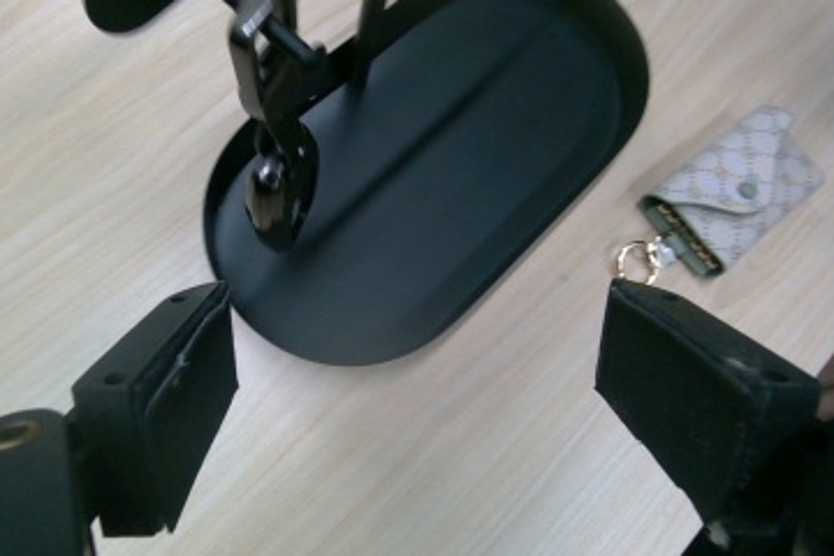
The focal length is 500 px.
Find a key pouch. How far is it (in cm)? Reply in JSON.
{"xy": [714, 207], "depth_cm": 29.0}
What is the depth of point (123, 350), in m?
0.073
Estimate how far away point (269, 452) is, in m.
0.262
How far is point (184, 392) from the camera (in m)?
0.076
